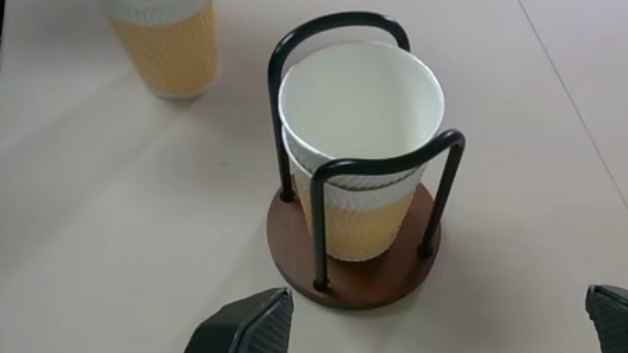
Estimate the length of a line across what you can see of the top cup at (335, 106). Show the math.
Physical span ~ 7.3 cm
Opposite edges: (280, 117), (438, 86)
Apparent span = sqrt((438 - 280)**2 + (117 - 86)**2) = 161 px
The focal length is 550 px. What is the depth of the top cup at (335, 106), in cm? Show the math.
Depth = focal length * physical span / apparent span = 550 * 7.3 / 161 = 24.9 cm
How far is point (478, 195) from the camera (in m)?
0.360
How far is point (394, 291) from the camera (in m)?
0.312
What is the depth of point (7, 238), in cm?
31.8
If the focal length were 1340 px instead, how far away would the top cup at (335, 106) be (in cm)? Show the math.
Depth = focal length * physical span / apparent span = 1340 * 7.3 / 161 = 60.8 cm
